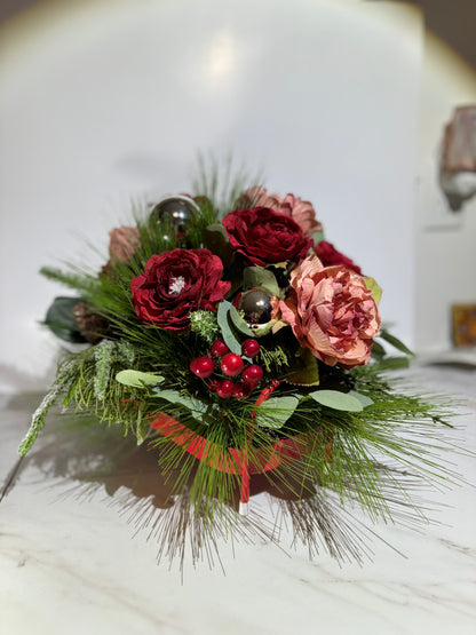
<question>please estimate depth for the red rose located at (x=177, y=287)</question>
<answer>The red rose located at (x=177, y=287) sits about 78.6 centimeters away.</answer>
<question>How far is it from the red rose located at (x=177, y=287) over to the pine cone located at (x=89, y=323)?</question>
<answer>My estimate is 23.5 centimeters.</answer>
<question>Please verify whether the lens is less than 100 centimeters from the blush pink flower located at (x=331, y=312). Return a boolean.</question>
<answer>True</answer>
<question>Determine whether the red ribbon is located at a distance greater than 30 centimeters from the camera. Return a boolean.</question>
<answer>True</answer>
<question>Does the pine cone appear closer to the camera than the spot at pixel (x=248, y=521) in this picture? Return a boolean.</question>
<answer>False</answer>
